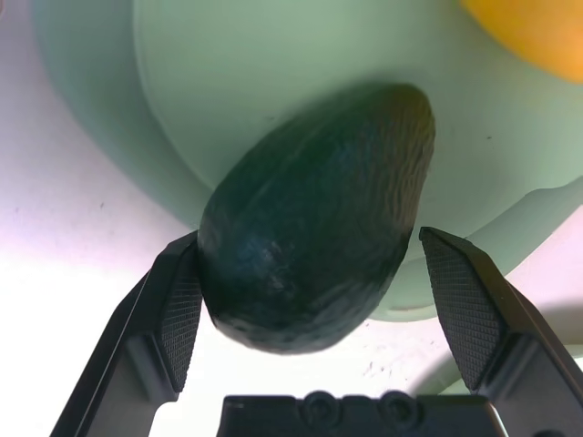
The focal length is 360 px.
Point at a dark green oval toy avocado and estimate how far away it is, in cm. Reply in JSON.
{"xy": [314, 218], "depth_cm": 9.3}
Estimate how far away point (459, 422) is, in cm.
6.1
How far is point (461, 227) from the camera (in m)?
0.142
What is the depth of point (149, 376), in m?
0.081
